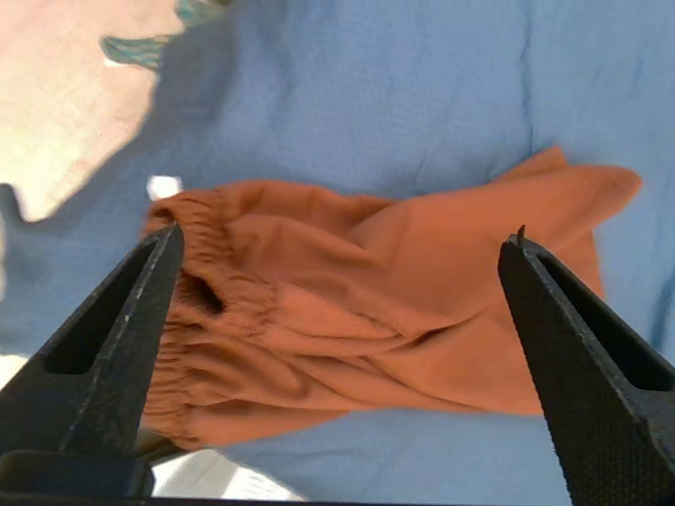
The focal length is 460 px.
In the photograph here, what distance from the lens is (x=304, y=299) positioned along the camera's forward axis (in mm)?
274

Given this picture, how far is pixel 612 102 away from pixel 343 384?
0.451m

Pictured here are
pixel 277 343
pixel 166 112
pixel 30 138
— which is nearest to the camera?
pixel 277 343

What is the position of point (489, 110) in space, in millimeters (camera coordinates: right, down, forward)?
(140, -132, 437)

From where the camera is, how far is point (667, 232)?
59.1 centimetres

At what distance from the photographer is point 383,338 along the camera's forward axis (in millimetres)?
314

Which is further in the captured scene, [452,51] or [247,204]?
[452,51]

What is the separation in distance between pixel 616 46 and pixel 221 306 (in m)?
0.530

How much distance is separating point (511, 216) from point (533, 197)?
32 millimetres

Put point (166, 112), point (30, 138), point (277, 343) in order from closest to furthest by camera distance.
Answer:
point (277, 343) < point (166, 112) < point (30, 138)

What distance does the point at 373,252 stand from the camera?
0.336 metres

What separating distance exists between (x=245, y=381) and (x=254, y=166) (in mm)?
150

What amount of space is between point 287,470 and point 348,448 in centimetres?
5.4

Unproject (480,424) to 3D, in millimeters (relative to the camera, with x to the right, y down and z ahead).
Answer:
(134, 163, 440)

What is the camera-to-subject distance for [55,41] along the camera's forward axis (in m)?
0.756

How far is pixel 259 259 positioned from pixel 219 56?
0.170m

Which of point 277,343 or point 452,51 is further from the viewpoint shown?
point 452,51

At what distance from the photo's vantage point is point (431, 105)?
40.1 centimetres

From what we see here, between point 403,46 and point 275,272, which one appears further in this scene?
point 403,46

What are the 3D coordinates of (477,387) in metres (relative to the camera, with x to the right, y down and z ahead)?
(0.116, 0.113, 0.388)

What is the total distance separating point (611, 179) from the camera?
464 mm

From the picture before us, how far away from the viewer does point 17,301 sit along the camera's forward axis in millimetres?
303

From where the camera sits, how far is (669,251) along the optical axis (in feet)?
1.946
